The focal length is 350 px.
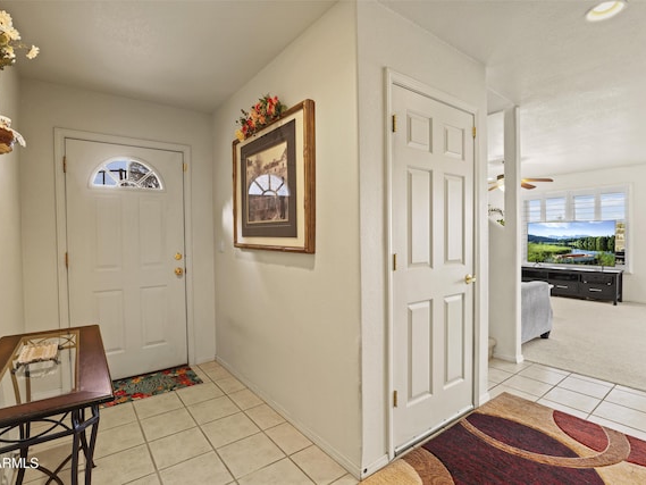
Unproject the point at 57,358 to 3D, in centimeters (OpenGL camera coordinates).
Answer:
(-123, -54, -161)

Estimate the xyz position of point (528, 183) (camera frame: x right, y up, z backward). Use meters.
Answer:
(3.76, 1.08, -6.39)

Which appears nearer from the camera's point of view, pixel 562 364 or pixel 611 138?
pixel 562 364

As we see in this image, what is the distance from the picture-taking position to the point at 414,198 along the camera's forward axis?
2067mm

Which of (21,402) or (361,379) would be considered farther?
(361,379)

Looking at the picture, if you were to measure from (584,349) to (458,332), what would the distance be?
2471 mm

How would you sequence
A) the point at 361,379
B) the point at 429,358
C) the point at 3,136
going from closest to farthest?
1. the point at 3,136
2. the point at 361,379
3. the point at 429,358

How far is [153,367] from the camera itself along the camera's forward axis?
3236 millimetres

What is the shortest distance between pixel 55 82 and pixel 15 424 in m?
2.74

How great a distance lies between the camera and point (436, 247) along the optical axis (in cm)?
220

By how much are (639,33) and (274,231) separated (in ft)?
8.62

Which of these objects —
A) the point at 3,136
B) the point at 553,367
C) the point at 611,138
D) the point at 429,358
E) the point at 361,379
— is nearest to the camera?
the point at 3,136

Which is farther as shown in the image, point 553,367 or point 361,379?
point 553,367

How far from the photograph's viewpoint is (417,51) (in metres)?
2.06

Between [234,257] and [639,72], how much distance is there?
356 cm

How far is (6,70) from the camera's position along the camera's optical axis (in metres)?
2.14

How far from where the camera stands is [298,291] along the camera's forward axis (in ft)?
7.37

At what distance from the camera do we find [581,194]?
689 cm

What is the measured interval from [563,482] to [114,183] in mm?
3744

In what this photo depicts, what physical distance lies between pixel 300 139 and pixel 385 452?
188 centimetres

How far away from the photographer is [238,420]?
7.94 feet

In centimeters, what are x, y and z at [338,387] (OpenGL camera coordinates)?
(9, -81, -195)

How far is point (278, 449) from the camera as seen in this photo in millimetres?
2090
